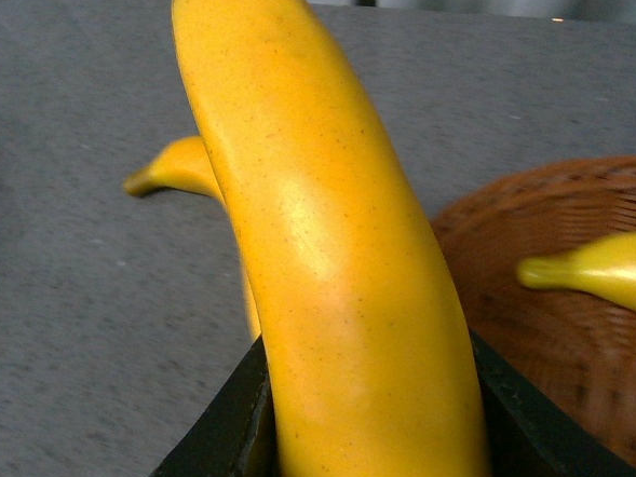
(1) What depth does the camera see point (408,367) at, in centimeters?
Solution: 6.8 cm.
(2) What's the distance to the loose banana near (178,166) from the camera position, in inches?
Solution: Looks like 11.1 in.
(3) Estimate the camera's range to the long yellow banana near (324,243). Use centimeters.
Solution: 7.1 cm or so.
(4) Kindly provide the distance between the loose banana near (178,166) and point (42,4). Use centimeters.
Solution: ~34.3 cm
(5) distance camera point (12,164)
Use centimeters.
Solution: Around 34.5 cm.
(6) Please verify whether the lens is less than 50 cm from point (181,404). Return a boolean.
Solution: true
